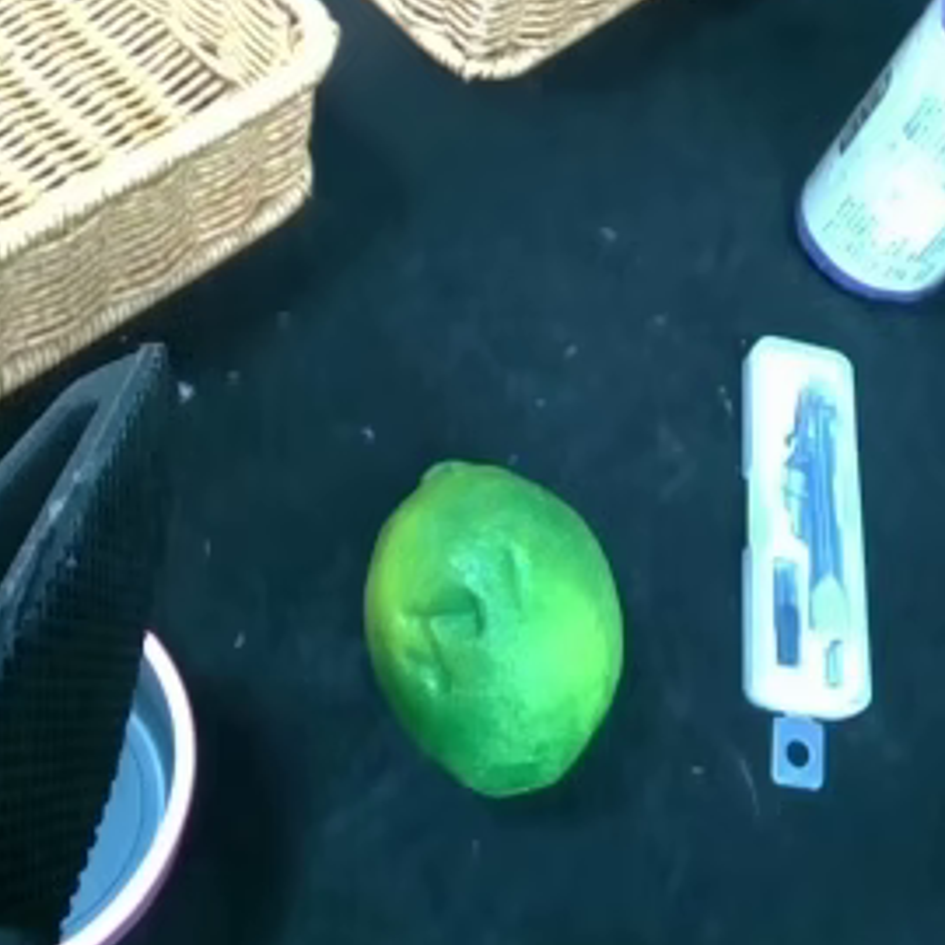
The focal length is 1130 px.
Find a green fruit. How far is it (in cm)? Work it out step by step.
Position in the image: (495, 603)
Edge pixels: (380, 543), (604, 711)
Span in the image = sqrt((604 - 380)**2 + (711 - 543)**2) = 280 px
Real span ~ 6.9 cm
Distance = focal length * real span / span in the image = 1130 * 6.9 / 280 = 27.8 cm
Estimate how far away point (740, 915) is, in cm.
30.5
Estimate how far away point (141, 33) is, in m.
0.395
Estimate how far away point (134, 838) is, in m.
0.277
